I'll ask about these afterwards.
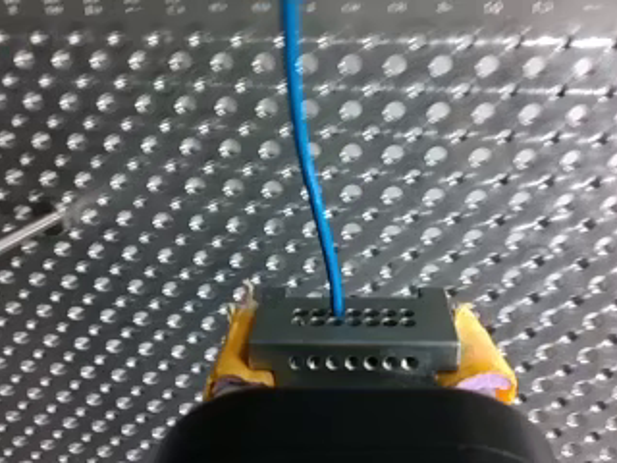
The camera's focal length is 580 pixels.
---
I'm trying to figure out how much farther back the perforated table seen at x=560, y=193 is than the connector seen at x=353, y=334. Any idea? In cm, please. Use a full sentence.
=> With the connector seen at x=353, y=334 set to zero depth, the perforated table seen at x=560, y=193 sits at 14.9 cm.
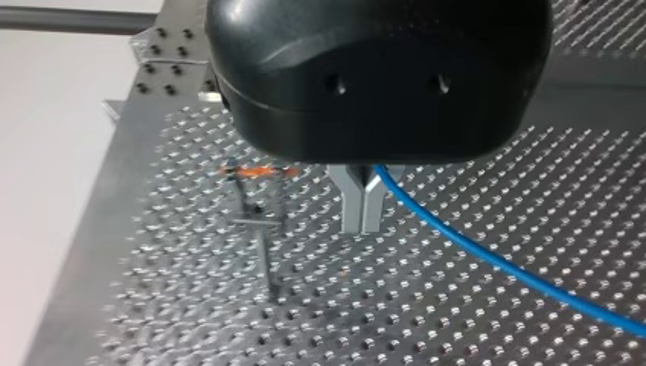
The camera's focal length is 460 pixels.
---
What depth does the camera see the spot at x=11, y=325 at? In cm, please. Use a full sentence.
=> The distance from the camera to the spot at x=11, y=325 comes out to 38.8 cm.
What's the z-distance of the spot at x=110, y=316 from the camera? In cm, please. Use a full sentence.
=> In this image, the depth of the spot at x=110, y=316 is roughly 36.2 cm.
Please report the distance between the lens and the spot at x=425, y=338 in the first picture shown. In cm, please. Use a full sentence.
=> The distance from the camera to the spot at x=425, y=338 in the first picture shown is 11.1 cm.
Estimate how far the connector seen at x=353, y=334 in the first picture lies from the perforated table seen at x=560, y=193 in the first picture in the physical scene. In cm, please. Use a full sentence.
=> distance from the perforated table seen at x=560, y=193 in the first picture to the connector seen at x=353, y=334 in the first picture is roughly 18.7 cm
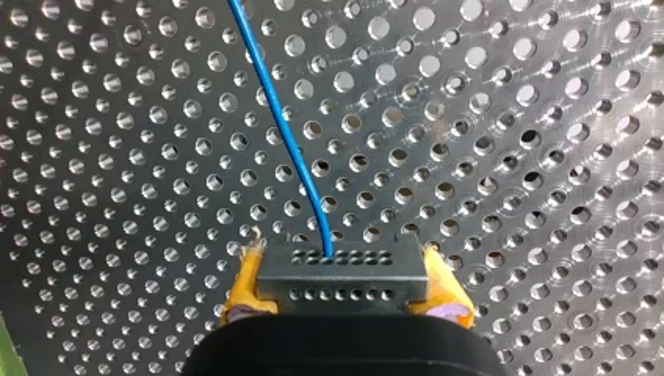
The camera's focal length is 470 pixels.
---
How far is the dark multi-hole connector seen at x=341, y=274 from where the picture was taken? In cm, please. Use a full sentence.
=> In this image, the depth of the dark multi-hole connector seen at x=341, y=274 is roughly 11.2 cm.
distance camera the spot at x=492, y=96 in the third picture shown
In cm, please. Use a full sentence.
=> By my estimate, the spot at x=492, y=96 in the third picture shown is 21.3 cm from the camera.
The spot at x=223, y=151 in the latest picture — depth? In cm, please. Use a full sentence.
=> The camera depth at the spot at x=223, y=151 in the latest picture is 24.7 cm.
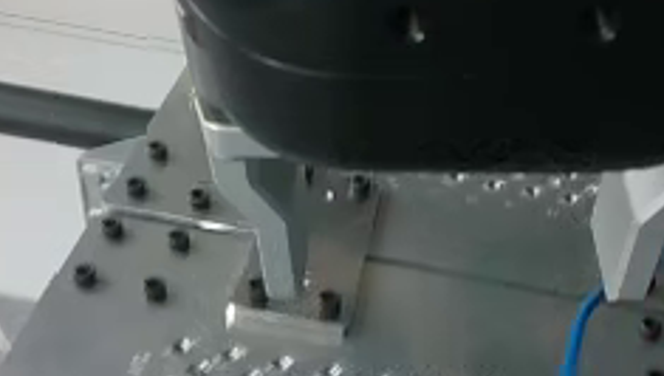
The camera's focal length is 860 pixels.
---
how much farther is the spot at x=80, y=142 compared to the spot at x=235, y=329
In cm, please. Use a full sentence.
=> Behind the spot at x=235, y=329, at a greater camera distance, sits the spot at x=80, y=142, by 16.0 cm.
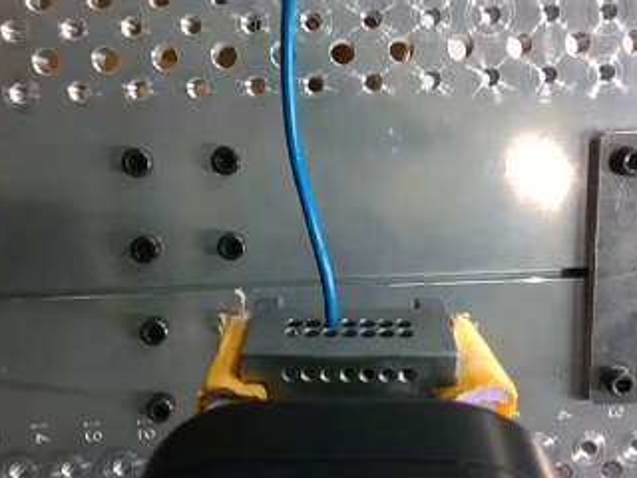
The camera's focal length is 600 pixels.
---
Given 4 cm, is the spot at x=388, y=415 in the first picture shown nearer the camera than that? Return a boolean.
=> False
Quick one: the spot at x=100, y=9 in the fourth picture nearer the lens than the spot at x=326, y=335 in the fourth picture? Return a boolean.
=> False
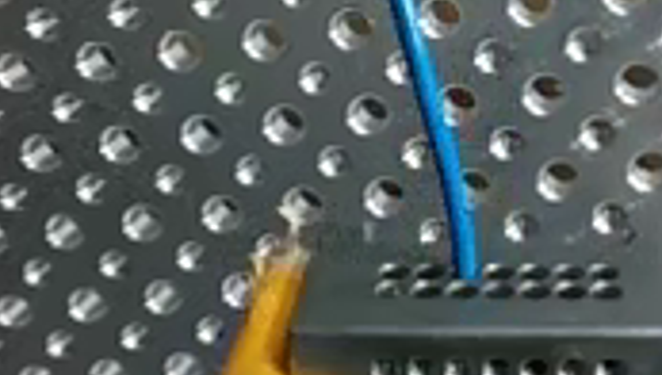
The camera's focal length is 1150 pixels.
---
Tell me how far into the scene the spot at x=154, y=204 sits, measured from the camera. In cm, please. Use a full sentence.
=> Along the camera's viewing axis, the spot at x=154, y=204 is 28.0 cm out.
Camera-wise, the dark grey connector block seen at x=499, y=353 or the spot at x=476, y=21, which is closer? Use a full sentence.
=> The nearer to the camera, of the dark grey connector block seen at x=499, y=353 and the spot at x=476, y=21, is the dark grey connector block seen at x=499, y=353.
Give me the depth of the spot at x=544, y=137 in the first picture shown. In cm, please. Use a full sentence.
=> The spot at x=544, y=137 in the first picture shown appears at a camera distance of 25.5 cm.
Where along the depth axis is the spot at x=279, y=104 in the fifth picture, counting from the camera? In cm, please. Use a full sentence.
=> Looking through the camera, the spot at x=279, y=104 in the fifth picture is about 20.9 cm away.
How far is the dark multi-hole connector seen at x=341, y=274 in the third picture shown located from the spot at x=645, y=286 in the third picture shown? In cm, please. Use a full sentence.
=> The straight-line distance between the dark multi-hole connector seen at x=341, y=274 in the third picture shown and the spot at x=645, y=286 in the third picture shown is 19.4 cm.
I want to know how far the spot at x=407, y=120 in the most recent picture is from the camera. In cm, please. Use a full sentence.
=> Along the camera's viewing axis, the spot at x=407, y=120 in the most recent picture is 25.4 cm out.
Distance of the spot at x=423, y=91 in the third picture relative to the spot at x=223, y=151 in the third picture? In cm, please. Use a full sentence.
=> Measured point to point, the spot at x=223, y=151 in the third picture and the spot at x=423, y=91 in the third picture are 10.7 cm apart.
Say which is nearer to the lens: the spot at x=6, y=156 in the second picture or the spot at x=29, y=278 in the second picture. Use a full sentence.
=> Depth-wise, of the spot at x=6, y=156 in the second picture and the spot at x=29, y=278 in the second picture, the nearer is the spot at x=29, y=278 in the second picture.
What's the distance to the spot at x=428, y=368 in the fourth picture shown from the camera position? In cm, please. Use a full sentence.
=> The camera sees the spot at x=428, y=368 in the fourth picture shown at a depth of 34.2 cm.
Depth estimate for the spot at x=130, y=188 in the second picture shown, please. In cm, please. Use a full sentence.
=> Looking through the camera, the spot at x=130, y=188 in the second picture shown is about 42.5 cm away.
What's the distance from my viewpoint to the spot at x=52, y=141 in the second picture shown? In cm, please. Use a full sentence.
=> The camera sees the spot at x=52, y=141 in the second picture shown at a depth of 49.6 cm.
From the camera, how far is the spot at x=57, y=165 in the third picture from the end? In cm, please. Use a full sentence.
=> Along the camera's viewing axis, the spot at x=57, y=165 in the third picture from the end is 147.9 cm out.
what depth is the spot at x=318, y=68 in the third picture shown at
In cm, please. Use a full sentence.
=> The camera is separated from the spot at x=318, y=68 in the third picture shown by 22.4 cm.
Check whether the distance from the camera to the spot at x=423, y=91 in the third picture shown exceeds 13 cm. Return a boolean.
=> True
